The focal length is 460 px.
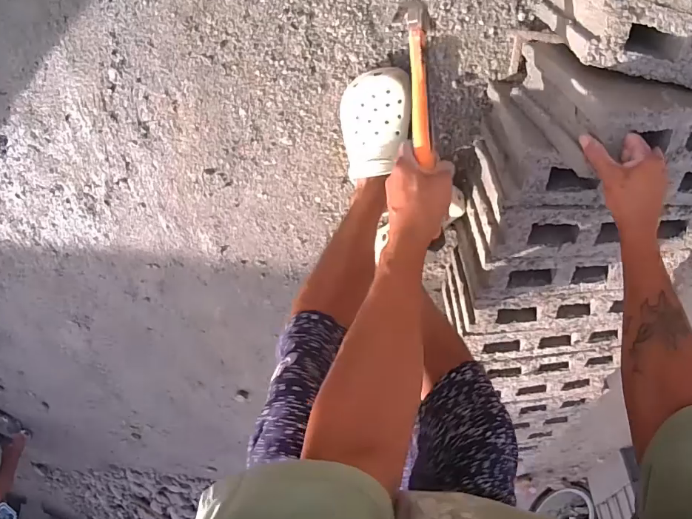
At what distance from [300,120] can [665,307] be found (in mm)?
614

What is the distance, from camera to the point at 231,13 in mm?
620

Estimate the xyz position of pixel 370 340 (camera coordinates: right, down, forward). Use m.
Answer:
(0.019, 0.067, 0.374)

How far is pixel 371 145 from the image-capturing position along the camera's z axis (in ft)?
2.285

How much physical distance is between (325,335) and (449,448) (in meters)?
0.203

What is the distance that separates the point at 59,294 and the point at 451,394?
1130mm

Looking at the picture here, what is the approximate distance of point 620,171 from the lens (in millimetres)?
410

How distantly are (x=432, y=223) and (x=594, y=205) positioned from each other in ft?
0.941

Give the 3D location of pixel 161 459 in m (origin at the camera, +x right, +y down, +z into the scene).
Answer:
(-0.947, 0.955, 1.948)

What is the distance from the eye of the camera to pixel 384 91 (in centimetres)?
63.8

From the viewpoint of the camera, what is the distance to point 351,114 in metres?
0.692

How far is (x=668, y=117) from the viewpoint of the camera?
1.371ft

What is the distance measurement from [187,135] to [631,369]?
0.775 metres

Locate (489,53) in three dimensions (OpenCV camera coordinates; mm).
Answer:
(211, -322, 629)

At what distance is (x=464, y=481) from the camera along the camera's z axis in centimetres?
46.0

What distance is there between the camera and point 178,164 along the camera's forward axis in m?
0.825

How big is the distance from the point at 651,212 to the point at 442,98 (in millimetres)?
406

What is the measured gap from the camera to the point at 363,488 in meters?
0.269
